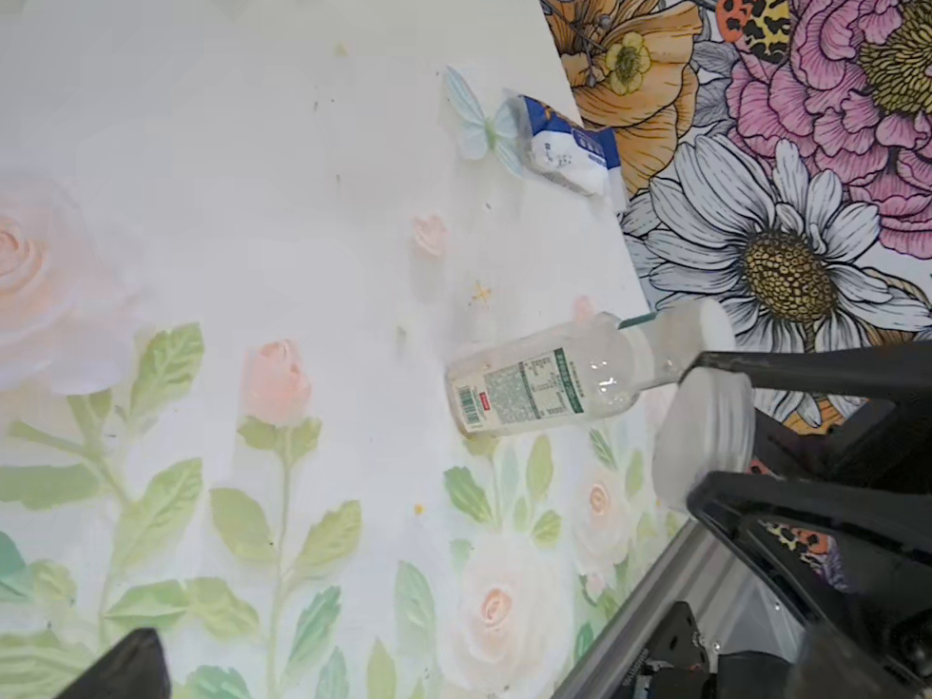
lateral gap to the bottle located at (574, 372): Right 2.1 inches.
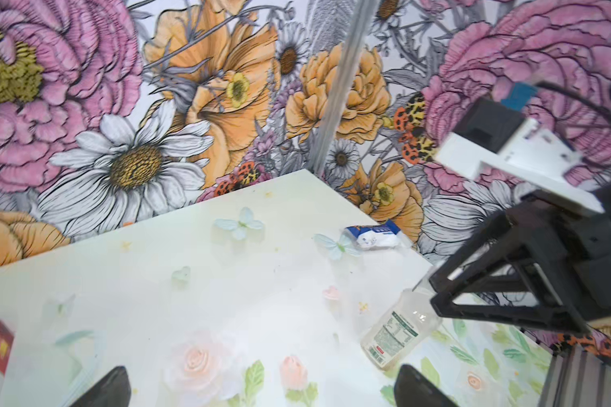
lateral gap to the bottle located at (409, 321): Right 7.9 inches.
